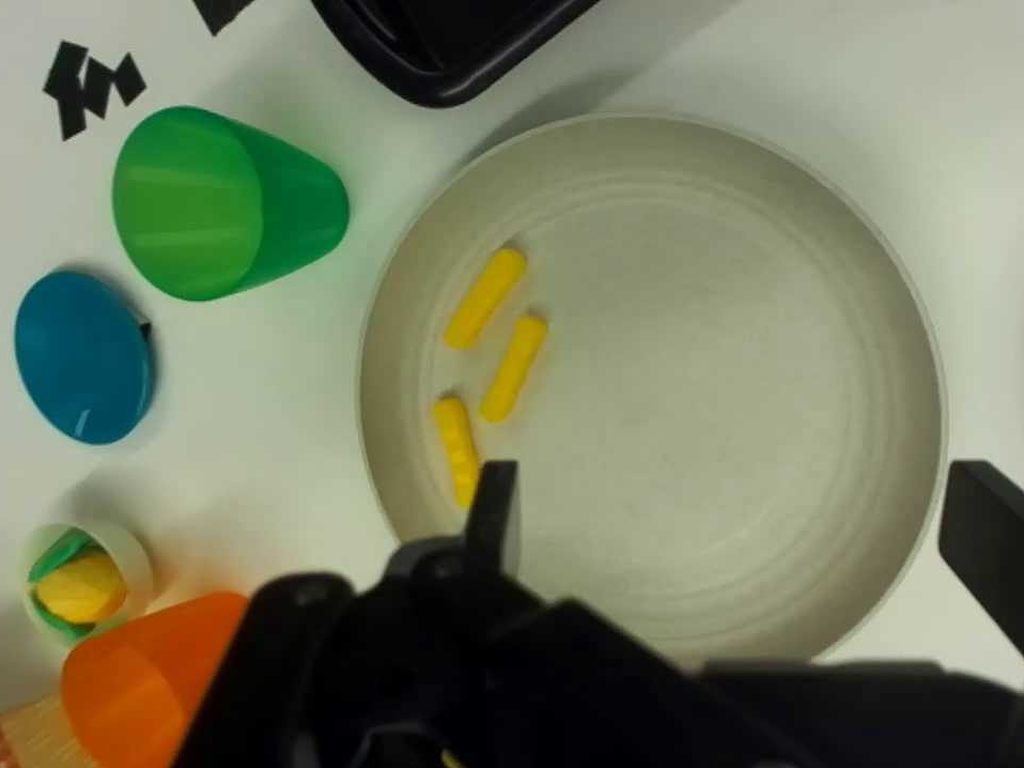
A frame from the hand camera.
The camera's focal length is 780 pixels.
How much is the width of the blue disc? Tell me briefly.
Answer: 99 millimetres
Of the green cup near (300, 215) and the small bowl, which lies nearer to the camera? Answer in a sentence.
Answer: The green cup is nearer.
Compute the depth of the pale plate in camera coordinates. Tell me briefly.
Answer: Around 339 millimetres.
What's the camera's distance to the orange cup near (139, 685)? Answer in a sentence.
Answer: Its depth is about 386 millimetres.
